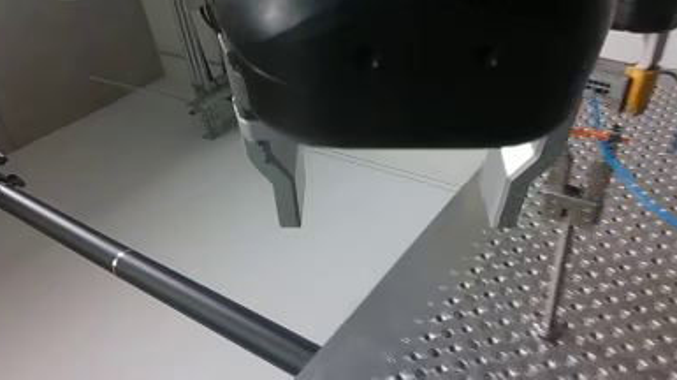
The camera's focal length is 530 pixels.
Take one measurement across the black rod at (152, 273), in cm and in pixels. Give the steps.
True size: about 3.0 cm
Endpoints: (143, 291), (158, 263)
Apparent size = sqrt((158 - 143)^2 + (291 - 263)^2) = 32 px
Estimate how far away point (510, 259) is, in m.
0.450
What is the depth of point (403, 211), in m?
1.681
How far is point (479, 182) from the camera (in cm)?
54.7
